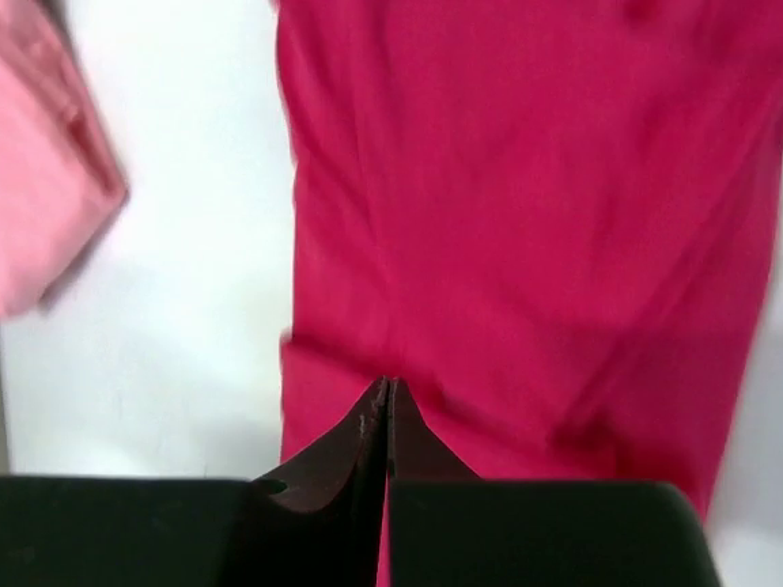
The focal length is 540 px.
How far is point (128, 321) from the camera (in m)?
0.39
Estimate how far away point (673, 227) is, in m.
0.19
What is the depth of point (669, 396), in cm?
19.6
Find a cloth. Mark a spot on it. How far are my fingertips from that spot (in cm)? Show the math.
Where the fingertips would meet: at (389, 390), depth ≈ 14.9 cm
Cloth: at (538, 182), depth ≈ 20.9 cm
Forward = object depth − fingertip depth = 20.9 − 14.9 = 6.0 cm
Right of the fingertips ≈ 5.6 cm
Down from the fingertips ≈ -7.4 cm
Distance = √(forward² + right² + down²) = √(6.0² + 5.6² + (-7.4)²) = 11.1 cm
